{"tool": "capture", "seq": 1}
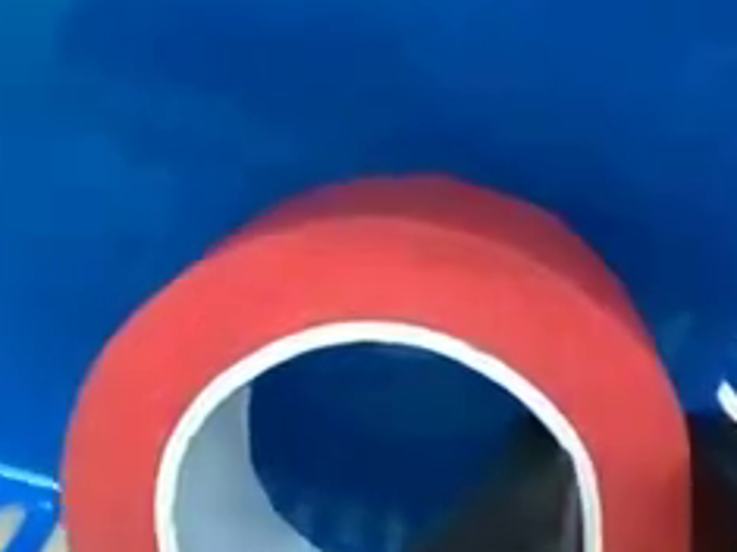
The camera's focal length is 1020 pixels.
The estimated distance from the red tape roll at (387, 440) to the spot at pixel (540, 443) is 2.0 in.
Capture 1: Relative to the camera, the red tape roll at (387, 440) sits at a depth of 5.6 in.
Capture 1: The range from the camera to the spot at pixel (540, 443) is 3.7 in.
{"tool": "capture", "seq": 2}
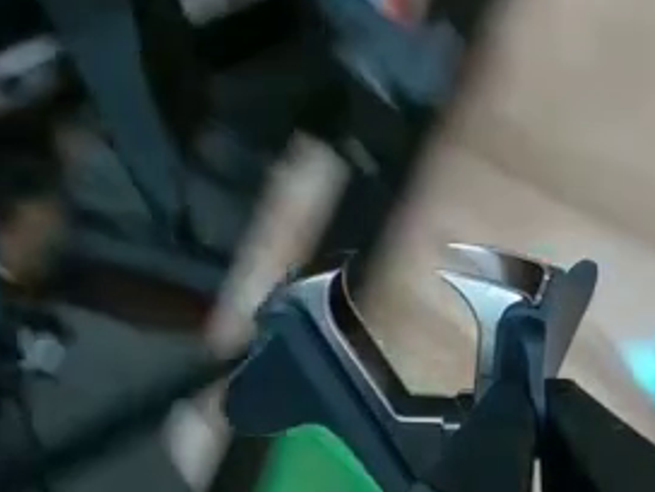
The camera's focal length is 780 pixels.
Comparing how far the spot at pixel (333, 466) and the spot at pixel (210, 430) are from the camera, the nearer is the spot at pixel (333, 466).
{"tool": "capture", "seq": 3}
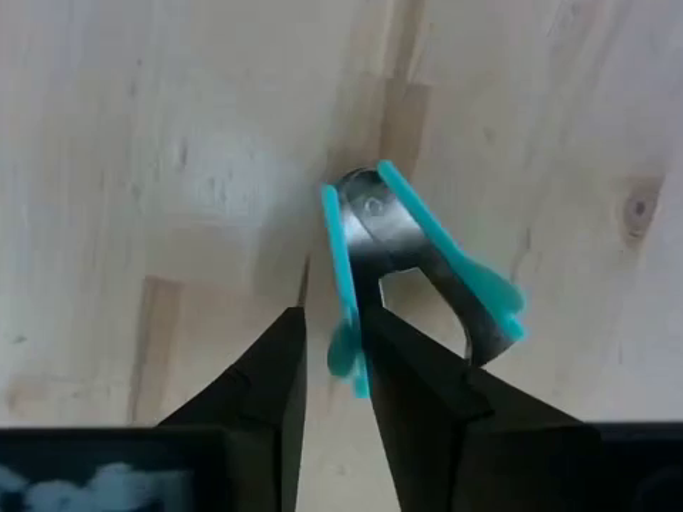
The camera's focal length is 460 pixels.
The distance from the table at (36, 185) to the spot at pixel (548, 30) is 5.6 in.
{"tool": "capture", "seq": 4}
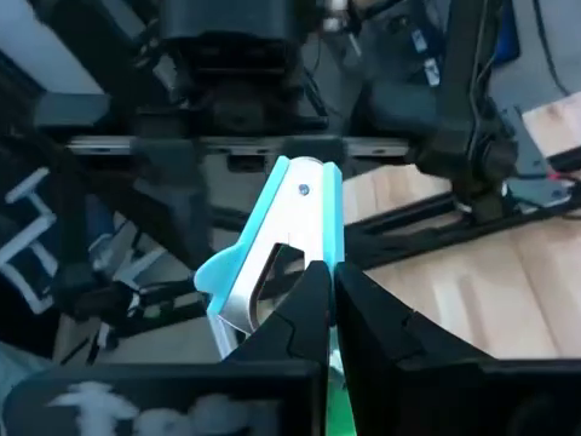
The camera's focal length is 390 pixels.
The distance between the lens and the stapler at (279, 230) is 5.2 in.
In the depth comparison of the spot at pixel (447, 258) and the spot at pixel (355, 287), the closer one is the spot at pixel (355, 287).
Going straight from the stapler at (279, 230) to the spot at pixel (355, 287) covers 2.0 in.
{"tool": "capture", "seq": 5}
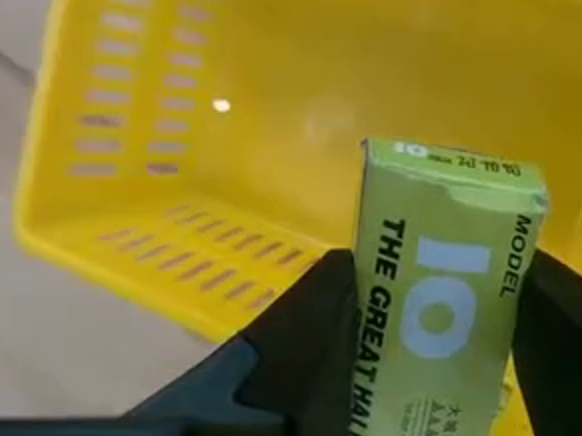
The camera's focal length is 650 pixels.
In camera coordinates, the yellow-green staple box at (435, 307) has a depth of 3.6 in.
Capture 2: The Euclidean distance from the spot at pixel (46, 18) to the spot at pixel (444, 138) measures 15.5 in.
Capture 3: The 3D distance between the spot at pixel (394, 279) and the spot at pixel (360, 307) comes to 0.6 in.
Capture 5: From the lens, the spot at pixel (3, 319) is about 11.1 in away.
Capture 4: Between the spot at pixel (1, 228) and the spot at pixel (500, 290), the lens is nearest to the spot at pixel (500, 290).
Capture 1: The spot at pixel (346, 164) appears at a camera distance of 4.9 in.
